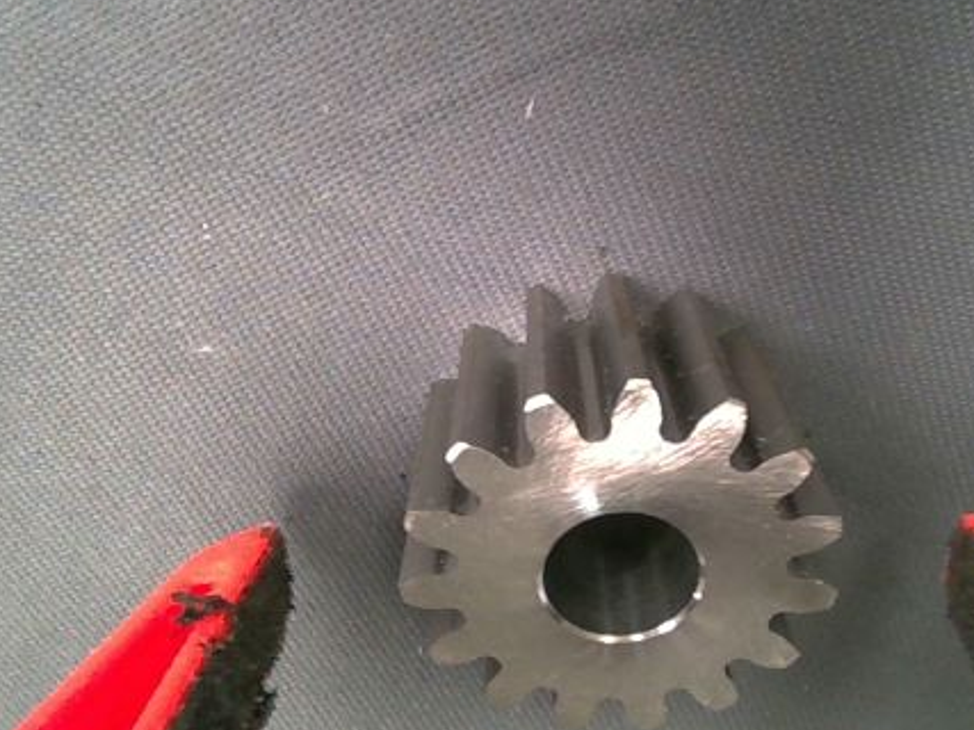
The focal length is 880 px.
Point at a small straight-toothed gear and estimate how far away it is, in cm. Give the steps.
Position in the image: (564, 580)
Endpoints: (410, 489), (838, 518)
Size in pixels = sqrt((838 - 410)**2 + (518 - 489)**2) = 429 px
Actual size ~ 4.3 cm
Distance = focal length * actual size / size in pixels = 880 * 4.3 / 429 = 8.8 cm
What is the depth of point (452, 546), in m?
0.09
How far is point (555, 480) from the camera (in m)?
0.08
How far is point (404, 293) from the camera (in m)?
0.10
